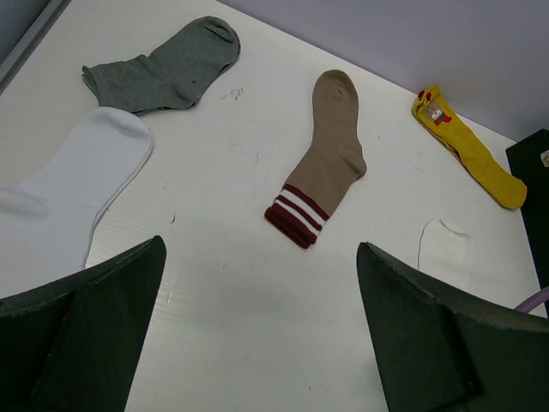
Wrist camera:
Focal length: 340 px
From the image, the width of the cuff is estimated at 7.3 centimetres.
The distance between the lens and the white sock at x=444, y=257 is 50.9 centimetres.
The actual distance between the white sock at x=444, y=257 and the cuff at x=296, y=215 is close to 25.2 centimetres.
